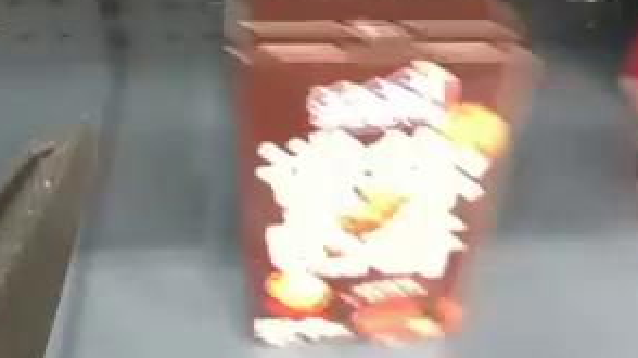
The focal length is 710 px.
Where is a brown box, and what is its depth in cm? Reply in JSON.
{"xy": [383, 77], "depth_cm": 22.5}
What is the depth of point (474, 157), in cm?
24.8
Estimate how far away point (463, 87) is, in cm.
22.9
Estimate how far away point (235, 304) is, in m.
0.333
